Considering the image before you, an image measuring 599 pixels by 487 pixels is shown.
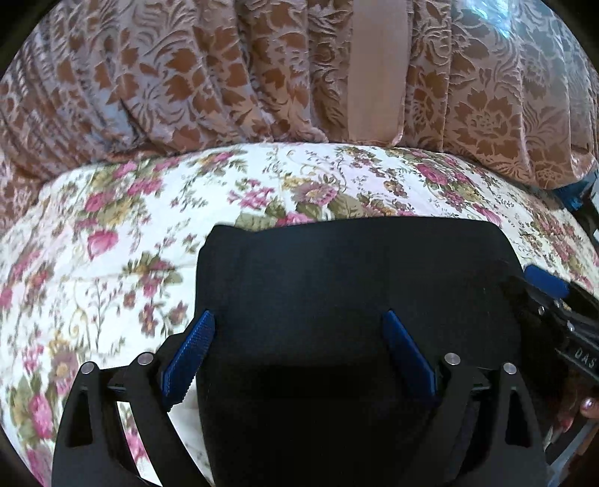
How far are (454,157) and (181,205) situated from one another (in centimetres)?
61.0

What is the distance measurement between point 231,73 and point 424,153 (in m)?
0.44

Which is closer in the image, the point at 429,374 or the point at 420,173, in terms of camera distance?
the point at 429,374

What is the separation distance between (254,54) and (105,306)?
417 mm

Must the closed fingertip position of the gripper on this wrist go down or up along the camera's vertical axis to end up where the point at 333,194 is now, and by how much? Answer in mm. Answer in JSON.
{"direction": "up", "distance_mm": 106}

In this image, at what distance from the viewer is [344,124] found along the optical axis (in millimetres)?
405

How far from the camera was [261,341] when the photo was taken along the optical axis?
115mm

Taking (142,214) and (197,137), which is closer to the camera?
(142,214)

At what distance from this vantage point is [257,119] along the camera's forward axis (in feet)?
1.26

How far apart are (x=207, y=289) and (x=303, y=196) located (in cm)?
18.0

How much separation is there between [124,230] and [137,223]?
21 millimetres

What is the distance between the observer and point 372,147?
1.301ft

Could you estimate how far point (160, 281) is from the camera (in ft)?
0.60

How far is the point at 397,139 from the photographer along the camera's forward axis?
1.283ft

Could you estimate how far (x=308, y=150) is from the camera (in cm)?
36.6

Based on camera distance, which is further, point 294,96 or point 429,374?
point 294,96

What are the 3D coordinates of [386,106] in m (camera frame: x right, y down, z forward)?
(0.158, -0.263, 0.343)

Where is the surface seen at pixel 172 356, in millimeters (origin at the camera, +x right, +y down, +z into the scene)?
(-48, 40, 70)

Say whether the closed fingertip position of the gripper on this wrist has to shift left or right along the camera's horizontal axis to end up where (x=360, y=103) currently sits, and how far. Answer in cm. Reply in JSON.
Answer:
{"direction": "right", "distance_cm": 11.1}

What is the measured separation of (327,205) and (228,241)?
14.3 centimetres

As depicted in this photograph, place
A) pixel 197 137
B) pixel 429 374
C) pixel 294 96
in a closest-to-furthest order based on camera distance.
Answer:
1. pixel 429 374
2. pixel 294 96
3. pixel 197 137

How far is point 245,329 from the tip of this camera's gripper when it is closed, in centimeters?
3.3

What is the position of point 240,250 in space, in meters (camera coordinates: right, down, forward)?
(-0.040, 0.000, 0.153)

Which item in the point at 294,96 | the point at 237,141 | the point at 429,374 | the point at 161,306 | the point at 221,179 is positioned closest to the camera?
the point at 429,374

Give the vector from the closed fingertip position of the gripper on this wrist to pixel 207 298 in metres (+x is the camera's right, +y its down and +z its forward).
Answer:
(-0.056, -0.006, 0.001)

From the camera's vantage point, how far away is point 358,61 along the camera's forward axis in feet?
0.92

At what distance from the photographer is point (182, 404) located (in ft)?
0.38
